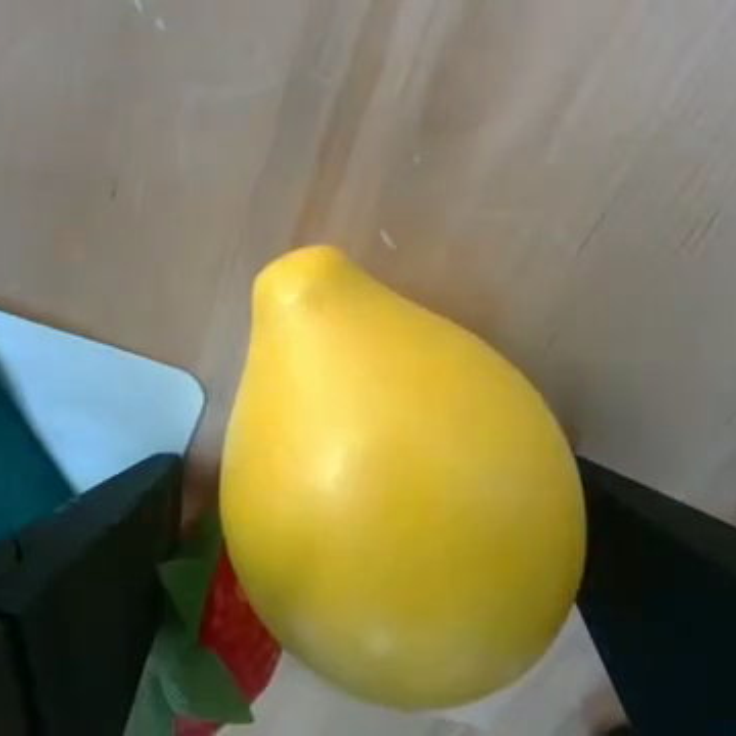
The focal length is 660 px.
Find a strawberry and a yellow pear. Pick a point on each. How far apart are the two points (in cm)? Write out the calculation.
Strawberry: pixel (240, 636), depth ≈ 10.4 cm
Yellow pear: pixel (397, 512), depth ≈ 7.5 cm
Gap in the image plane ≈ 3.3 cm
Depth gap = 10.4 − 7.5 = 2.9 cm
Distance = √(gap in the image plane² + depth gap²) = √(3.3² + 2.9²) = 4.4 cm
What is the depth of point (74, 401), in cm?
10.6
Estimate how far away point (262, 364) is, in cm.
8.5
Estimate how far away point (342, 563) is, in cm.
7.6
